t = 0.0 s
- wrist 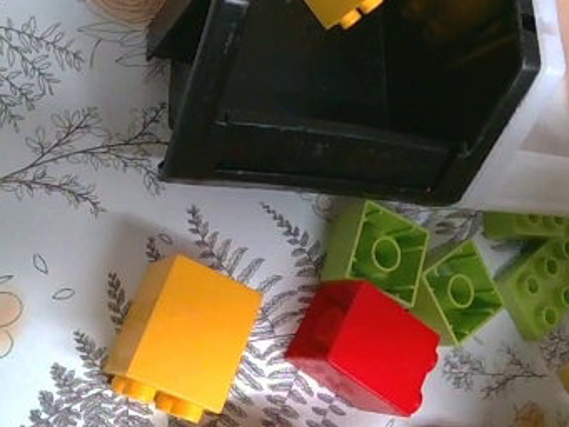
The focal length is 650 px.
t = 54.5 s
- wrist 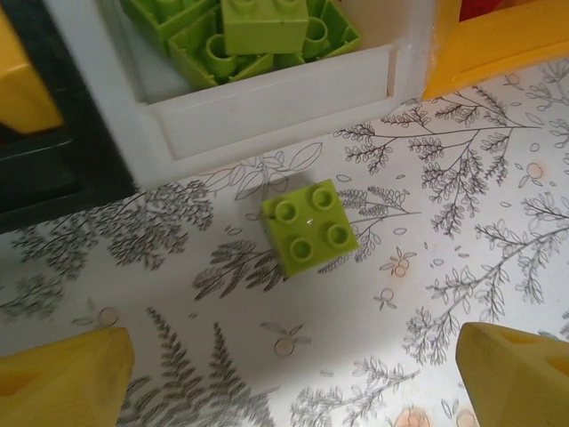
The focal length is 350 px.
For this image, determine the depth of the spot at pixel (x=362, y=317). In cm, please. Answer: 15.5
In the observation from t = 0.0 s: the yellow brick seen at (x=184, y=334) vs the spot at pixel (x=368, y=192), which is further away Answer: spot at pixel (x=368, y=192)
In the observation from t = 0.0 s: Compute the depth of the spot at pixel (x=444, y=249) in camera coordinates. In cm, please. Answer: 27.1
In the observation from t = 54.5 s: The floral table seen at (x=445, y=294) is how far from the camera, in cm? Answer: 16.2
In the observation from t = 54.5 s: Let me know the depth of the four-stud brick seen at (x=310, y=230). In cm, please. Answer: 13.9
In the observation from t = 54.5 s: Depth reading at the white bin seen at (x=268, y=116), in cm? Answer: 12.8
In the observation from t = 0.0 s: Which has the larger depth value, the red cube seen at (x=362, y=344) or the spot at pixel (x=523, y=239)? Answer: spot at pixel (x=523, y=239)
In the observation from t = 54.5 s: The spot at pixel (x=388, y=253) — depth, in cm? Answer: 16.3
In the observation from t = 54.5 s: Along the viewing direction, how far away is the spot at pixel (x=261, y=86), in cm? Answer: 12.2
